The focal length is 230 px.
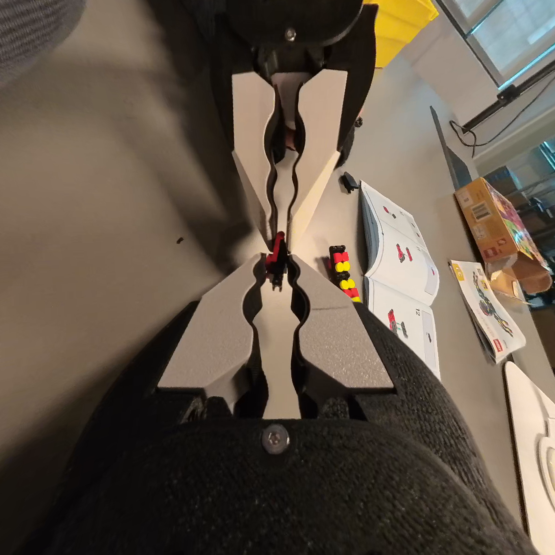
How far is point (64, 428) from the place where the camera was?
3.66 inches

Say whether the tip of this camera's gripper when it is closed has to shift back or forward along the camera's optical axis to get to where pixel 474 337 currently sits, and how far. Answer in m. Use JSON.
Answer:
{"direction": "forward", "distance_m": 0.143}

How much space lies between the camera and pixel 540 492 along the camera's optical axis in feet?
0.80

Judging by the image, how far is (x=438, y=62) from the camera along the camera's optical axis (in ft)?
7.51

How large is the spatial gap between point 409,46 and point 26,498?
3.38 meters

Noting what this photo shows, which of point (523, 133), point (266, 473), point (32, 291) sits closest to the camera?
point (266, 473)

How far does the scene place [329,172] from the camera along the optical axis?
135mm

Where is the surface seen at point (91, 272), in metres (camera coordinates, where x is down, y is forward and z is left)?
(-0.003, 0.115, 0.092)

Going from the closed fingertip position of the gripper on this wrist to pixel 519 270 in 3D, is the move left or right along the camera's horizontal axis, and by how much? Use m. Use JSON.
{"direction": "right", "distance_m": 0.444}

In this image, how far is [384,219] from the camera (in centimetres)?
25.2

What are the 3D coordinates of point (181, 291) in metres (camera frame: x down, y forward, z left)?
(0.008, 0.134, 0.055)

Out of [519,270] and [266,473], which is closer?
[266,473]

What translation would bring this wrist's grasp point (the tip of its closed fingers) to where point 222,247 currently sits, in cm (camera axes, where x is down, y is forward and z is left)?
(-0.7, 0.4, 3.7)

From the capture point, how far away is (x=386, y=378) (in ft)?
0.22

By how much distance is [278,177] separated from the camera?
0.21 metres

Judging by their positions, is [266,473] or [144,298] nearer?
[266,473]

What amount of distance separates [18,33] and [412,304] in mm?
322

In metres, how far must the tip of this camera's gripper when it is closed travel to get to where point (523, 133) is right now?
3.82

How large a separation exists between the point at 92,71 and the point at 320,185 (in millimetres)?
167

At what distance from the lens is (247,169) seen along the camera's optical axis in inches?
5.39

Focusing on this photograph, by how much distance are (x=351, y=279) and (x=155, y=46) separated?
0.812 ft

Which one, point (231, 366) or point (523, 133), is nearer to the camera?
point (231, 366)

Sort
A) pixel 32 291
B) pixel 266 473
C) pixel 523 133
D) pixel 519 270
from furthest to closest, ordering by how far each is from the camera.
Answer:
pixel 523 133 → pixel 519 270 → pixel 32 291 → pixel 266 473

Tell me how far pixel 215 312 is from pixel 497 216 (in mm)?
498

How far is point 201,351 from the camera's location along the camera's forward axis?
74 millimetres

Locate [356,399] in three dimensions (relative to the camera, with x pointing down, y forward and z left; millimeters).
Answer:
(32, 62, -21)

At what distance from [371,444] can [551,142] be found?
4.13 meters
